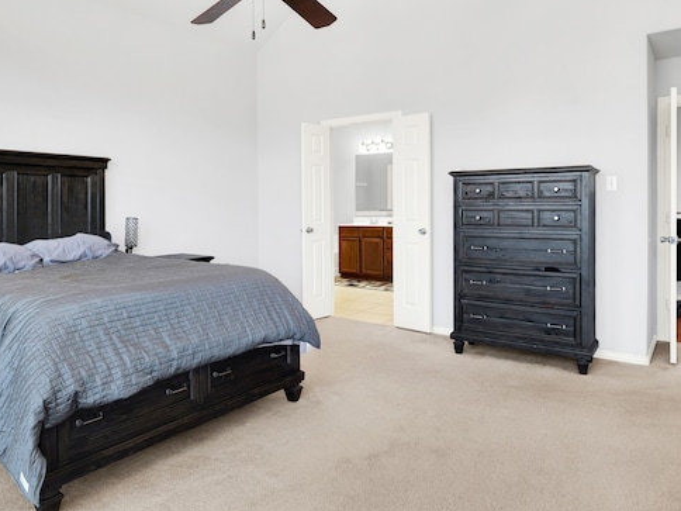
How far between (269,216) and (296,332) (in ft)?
10.5

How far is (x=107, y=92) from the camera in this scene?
4.40m

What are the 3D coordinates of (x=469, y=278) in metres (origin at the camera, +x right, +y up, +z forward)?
(1.03, -0.17, 4.17)

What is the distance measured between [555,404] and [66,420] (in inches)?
104

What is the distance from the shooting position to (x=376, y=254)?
25.8 feet

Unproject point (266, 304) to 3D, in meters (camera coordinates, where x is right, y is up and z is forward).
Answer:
(-0.42, -0.28, 2.87)

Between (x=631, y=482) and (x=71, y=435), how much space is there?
91.9 inches

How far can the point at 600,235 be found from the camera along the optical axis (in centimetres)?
405

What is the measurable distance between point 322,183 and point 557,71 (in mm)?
2545

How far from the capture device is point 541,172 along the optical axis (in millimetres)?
3805

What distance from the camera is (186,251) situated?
5.25 metres

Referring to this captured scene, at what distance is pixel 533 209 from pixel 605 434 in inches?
66.2

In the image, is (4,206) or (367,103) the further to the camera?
(367,103)

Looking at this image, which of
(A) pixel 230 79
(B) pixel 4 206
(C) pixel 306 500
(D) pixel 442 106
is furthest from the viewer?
(A) pixel 230 79

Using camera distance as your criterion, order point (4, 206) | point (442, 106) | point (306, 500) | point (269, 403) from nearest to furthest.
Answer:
point (306, 500) < point (269, 403) < point (4, 206) < point (442, 106)

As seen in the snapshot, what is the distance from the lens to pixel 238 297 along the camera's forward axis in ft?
9.00

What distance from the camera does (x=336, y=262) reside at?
841 cm

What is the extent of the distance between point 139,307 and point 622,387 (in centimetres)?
304

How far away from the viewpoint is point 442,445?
2.60 m

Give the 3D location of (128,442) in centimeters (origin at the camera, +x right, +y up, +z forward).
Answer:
(-93, -81, 221)

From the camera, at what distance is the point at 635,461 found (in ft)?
8.14

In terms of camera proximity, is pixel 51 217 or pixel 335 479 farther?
pixel 51 217

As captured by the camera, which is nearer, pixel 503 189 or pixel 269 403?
pixel 269 403
